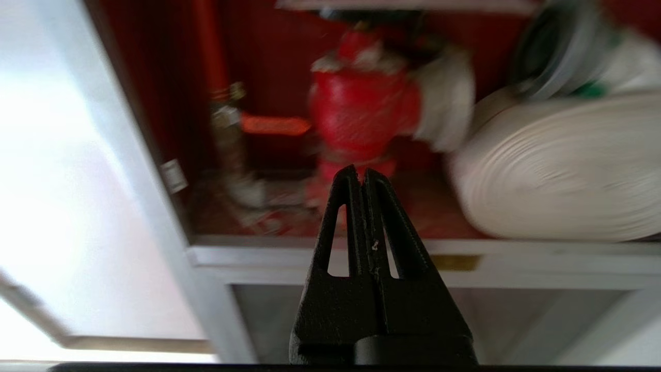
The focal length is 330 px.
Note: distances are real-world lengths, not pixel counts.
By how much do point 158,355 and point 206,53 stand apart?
43.04 inches

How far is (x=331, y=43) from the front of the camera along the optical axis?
14.82 inches

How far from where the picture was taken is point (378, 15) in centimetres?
28.7

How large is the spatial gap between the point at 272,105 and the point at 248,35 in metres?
0.085

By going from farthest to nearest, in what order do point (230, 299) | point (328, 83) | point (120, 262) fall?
1. point (120, 262)
2. point (230, 299)
3. point (328, 83)

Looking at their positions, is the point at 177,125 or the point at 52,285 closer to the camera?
the point at 177,125

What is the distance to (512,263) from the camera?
39.4 cm

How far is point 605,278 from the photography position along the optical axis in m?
0.411

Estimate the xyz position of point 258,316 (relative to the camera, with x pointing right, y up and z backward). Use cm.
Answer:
(-10.7, -19.4, -49.1)

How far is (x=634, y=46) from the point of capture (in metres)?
0.300

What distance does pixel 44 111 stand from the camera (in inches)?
20.35

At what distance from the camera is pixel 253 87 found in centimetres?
40.5

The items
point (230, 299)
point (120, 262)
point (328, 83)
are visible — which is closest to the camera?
point (328, 83)

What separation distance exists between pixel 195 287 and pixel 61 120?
0.357 meters

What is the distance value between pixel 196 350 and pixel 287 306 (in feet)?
2.509

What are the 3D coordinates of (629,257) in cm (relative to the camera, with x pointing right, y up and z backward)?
(34.5, -8.4, -38.2)

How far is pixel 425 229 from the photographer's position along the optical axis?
0.413 meters

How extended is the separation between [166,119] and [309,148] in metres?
0.179

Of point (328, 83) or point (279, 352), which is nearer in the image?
point (328, 83)

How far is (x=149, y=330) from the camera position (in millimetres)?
1016

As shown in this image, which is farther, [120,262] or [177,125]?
[120,262]

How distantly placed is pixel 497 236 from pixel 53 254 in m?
0.931

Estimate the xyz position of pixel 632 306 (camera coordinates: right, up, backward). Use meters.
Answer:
(0.413, -0.167, -0.452)
